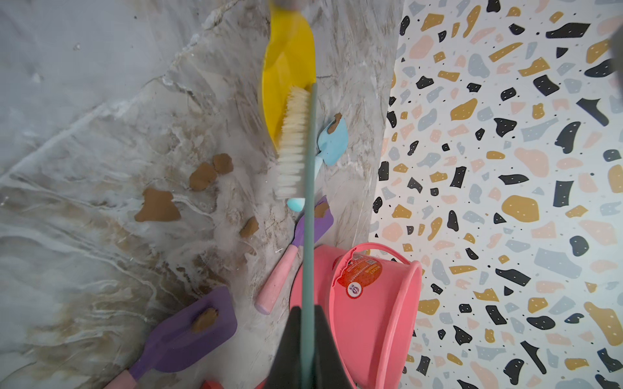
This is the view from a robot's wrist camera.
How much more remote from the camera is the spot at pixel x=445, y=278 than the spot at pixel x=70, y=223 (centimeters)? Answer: 42.8 cm
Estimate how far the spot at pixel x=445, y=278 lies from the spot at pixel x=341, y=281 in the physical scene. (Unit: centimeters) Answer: 41.3 cm
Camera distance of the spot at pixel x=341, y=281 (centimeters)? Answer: 34.2 cm
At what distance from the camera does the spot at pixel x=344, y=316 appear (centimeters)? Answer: 31.3 cm
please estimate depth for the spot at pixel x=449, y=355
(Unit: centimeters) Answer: 58.5 cm
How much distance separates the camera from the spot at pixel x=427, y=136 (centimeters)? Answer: 60.8 cm
